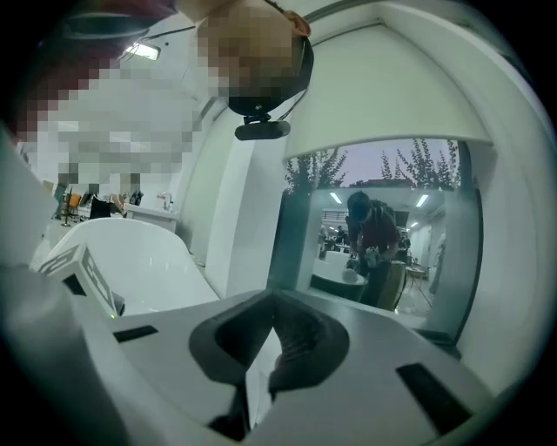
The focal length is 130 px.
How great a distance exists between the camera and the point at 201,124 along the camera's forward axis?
161.6cm

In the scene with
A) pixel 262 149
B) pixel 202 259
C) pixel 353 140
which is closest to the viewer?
pixel 353 140

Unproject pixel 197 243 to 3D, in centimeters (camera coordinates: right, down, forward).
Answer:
(-70.6, 17.5, 103.8)

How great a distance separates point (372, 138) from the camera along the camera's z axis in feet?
1.01

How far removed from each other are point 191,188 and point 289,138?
1.53m

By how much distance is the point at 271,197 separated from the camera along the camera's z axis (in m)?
0.53

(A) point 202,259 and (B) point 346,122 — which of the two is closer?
(B) point 346,122

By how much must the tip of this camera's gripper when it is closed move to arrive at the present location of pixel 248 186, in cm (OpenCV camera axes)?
(-9.5, -17.9, 33.0)

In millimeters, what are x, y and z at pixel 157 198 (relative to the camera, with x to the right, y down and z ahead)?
(-2298, -481, 1958)

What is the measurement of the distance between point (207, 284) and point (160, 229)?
2.310ft

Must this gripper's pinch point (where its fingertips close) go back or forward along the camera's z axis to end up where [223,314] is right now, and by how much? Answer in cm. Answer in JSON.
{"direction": "back", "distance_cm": 4.7}

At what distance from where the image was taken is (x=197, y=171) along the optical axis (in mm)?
1537

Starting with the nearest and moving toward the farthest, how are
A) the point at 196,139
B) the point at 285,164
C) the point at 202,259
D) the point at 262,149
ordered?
the point at 262,149
the point at 285,164
the point at 202,259
the point at 196,139

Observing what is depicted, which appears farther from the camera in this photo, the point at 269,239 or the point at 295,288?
the point at 295,288

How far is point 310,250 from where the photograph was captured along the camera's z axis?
0.77 meters

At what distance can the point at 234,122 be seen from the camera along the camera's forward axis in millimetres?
1060

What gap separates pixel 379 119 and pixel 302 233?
0.64m

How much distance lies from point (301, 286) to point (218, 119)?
7.707ft

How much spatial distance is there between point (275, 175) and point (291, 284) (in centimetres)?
61.2

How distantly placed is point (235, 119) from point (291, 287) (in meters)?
1.52

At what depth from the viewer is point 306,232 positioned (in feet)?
2.44

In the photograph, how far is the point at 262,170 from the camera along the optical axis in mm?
475

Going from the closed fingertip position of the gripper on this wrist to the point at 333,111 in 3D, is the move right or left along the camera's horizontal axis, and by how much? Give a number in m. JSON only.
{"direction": "right", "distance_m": 0.228}

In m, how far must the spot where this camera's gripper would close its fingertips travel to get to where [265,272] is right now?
0.46

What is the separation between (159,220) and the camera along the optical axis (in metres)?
0.92

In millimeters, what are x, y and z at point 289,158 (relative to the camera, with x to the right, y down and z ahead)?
(48, -277, 523)

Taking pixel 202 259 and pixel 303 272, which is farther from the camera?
pixel 202 259
